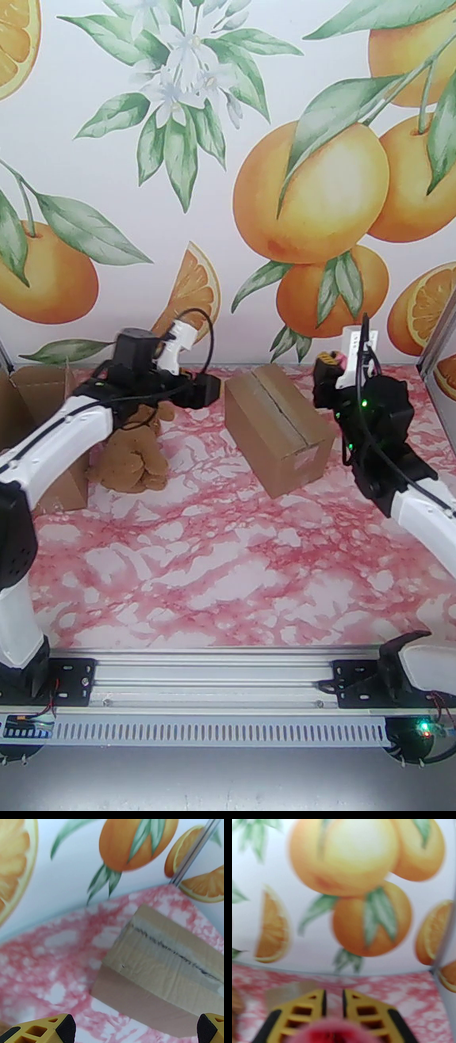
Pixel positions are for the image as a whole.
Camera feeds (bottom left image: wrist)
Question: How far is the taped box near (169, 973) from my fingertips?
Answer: 12 cm.

